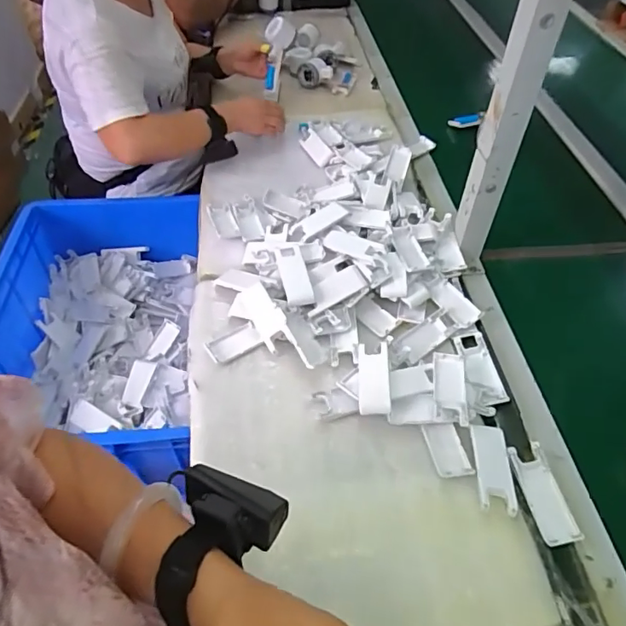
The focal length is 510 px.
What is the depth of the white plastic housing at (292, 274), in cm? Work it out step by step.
Edges: (288, 243), (306, 305)
Real size: about 9.3 cm
Size in the image = sqrt((306 - 288)^2 + (305 - 243)^2) = 65 px
Depth = focal length * real size / size in the image = 510 * 9.3 / 65 = 73.0 cm
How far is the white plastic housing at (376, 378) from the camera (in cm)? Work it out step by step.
Edges: (382, 342), (384, 415)
Real size: about 9.4 cm
Size in the image = sqrt((384 - 382)^2 + (415 - 342)^2) = 73 px
Depth = focal length * real size / size in the image = 510 * 9.4 / 73 = 65.7 cm
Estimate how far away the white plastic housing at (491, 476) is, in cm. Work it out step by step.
Edges: (491, 426), (509, 515)
Real size: about 10.4 cm
Size in the image = sqrt((509 - 491)^2 + (515 - 426)^2) = 91 px
Depth = focal length * real size / size in the image = 510 * 10.4 / 91 = 58.3 cm
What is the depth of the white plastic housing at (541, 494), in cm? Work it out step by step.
Edges: (513, 447), (561, 546)
Real size: about 12.3 cm
Size in the image = sqrt((561 - 513)^2 + (546 - 447)^2) = 110 px
Depth = focal length * real size / size in the image = 510 * 12.3 / 110 = 57.0 cm
